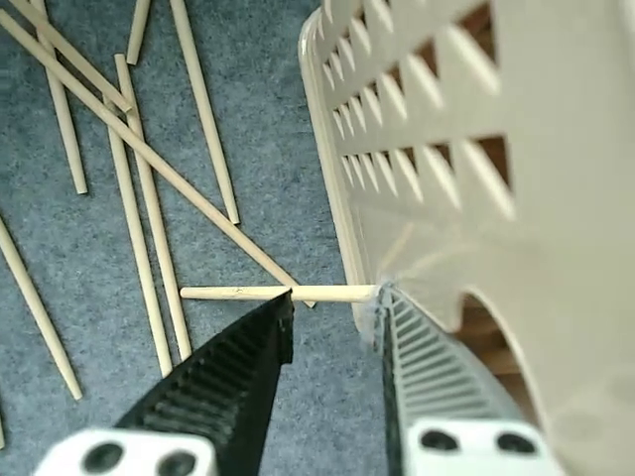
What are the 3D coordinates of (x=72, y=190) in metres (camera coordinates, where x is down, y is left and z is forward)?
(-0.022, 0.117, 0.215)

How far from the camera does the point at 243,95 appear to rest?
0.203 metres

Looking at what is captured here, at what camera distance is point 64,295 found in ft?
0.745

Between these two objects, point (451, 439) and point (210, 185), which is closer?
point (451, 439)

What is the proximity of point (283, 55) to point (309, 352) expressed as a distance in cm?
14.4

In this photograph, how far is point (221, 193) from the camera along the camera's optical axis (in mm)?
213

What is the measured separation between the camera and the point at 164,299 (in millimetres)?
226

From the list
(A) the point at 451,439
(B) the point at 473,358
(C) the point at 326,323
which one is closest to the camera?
(A) the point at 451,439

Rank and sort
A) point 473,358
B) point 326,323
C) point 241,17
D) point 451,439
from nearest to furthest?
point 451,439 < point 473,358 < point 241,17 < point 326,323

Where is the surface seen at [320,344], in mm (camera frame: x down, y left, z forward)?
(55, -2, 229)

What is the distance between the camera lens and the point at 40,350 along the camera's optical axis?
0.234 m

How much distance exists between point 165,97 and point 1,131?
0.080 metres

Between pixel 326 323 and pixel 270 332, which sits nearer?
pixel 270 332

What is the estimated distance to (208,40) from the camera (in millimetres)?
198

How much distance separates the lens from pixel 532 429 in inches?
3.00

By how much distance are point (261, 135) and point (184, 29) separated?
0.055m

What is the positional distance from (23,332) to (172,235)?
96 mm

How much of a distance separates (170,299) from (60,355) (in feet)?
0.221

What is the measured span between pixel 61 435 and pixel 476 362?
244mm

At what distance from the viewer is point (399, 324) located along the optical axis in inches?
4.52

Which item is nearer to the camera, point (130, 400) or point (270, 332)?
point (270, 332)

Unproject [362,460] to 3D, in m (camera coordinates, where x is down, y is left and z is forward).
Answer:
(0.121, -0.024, 0.243)

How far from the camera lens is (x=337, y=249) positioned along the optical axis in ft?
0.709
